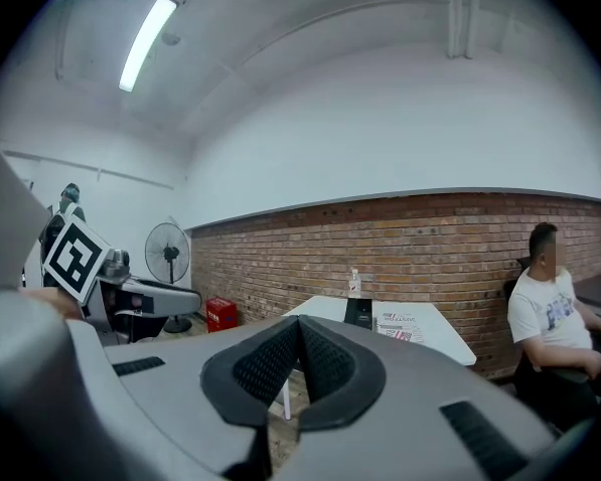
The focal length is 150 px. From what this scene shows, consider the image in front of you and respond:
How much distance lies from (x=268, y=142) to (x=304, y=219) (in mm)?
859

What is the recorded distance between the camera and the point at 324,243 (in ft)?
3.72

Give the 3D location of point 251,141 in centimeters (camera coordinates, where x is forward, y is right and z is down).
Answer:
(144.3, -53.3, -108.0)

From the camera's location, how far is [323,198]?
1005 millimetres

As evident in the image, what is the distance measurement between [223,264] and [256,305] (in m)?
0.68

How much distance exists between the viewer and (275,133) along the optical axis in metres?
1.28

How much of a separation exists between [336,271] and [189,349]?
1077 mm

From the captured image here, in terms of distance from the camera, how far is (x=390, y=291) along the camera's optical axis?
2.893 ft

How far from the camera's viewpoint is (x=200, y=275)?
2034 millimetres

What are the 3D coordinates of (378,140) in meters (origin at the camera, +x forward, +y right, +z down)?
(0.842, 0.514, -0.663)

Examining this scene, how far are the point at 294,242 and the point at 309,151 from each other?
0.74 metres

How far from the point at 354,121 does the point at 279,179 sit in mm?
741

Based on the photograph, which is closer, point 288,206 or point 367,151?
point 367,151

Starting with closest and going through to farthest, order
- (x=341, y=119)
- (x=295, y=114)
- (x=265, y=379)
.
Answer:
(x=265, y=379) → (x=341, y=119) → (x=295, y=114)

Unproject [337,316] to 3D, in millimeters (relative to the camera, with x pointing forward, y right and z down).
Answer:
(742, 197, 400)

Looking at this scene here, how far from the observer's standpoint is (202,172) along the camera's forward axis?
6.415ft

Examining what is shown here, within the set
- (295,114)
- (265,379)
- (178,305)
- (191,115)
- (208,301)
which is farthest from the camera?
(191,115)

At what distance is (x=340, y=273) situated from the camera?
1054 millimetres

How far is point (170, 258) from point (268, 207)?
63.21 inches

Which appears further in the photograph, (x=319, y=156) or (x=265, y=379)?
(x=319, y=156)

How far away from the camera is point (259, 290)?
4.654ft

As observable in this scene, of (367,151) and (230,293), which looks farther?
(230,293)

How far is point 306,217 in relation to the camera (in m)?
1.22
